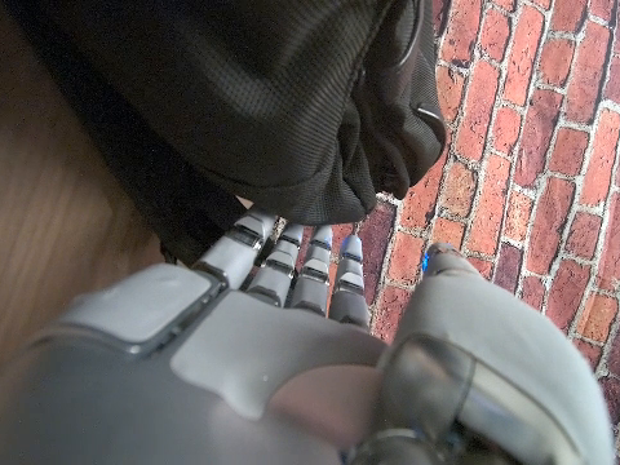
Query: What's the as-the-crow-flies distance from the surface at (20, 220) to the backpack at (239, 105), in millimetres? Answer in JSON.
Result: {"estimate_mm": 103}
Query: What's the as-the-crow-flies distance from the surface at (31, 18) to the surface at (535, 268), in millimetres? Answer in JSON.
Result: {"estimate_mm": 702}
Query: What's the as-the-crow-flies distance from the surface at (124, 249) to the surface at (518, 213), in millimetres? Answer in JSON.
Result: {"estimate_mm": 630}
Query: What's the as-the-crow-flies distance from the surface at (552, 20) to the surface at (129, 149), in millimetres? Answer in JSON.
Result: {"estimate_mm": 773}
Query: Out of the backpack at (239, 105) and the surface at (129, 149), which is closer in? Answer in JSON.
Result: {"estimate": "backpack at (239, 105)"}
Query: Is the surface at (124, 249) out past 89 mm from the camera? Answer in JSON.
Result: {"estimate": true}
